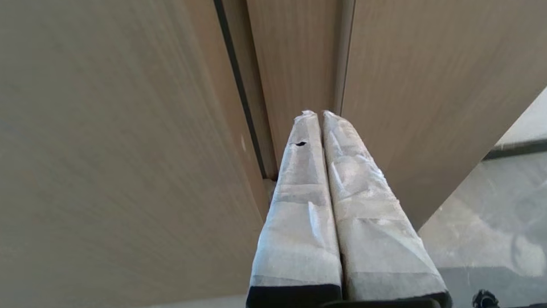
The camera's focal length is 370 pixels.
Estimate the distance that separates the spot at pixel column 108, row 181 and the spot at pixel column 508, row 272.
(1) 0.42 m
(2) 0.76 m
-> (2) 0.76 m
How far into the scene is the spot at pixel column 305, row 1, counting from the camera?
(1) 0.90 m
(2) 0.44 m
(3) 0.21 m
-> (3) 0.21 m
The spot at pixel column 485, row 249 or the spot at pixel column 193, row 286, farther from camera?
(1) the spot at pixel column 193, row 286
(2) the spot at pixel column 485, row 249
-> (2) the spot at pixel column 485, row 249
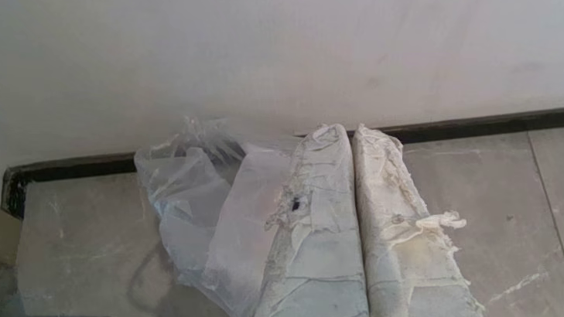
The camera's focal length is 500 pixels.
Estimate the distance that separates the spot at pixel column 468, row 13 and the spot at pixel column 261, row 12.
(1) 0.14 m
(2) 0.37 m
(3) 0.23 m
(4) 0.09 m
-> (3) 0.23 m
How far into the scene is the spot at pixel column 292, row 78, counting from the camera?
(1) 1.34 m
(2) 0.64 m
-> (2) 0.64 m
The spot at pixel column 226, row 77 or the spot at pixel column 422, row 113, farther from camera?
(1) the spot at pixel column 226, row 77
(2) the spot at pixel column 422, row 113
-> (2) the spot at pixel column 422, row 113
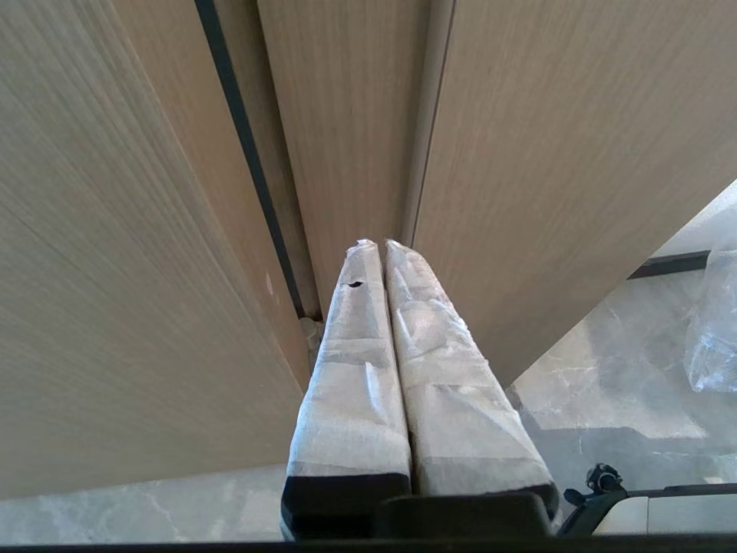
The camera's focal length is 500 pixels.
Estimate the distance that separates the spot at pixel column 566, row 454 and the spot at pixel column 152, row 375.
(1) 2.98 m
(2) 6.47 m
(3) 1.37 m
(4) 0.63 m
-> (4) 0.63 m
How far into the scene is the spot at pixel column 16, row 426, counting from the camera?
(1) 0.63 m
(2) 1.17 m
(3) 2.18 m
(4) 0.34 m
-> (4) 0.34 m
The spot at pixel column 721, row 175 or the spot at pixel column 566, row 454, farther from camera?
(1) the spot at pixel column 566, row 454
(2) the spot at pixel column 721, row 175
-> (1) the spot at pixel column 566, row 454
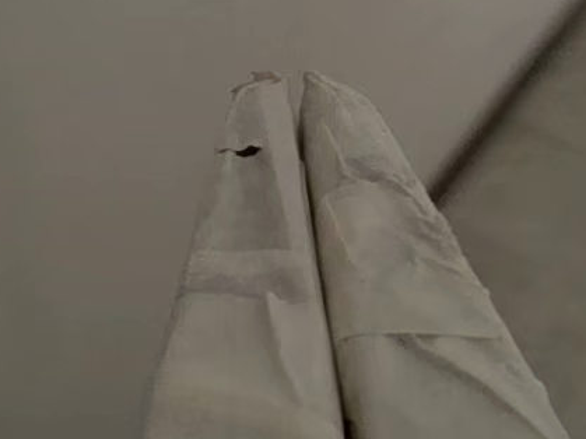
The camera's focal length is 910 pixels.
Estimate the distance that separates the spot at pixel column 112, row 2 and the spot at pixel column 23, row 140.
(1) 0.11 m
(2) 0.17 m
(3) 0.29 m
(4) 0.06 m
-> (4) 0.06 m
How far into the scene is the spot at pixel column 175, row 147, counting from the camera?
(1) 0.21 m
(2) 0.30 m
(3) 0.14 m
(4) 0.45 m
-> (4) 0.45 m
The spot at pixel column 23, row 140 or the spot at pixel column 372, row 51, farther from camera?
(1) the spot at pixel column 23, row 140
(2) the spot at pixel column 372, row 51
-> (2) the spot at pixel column 372, row 51
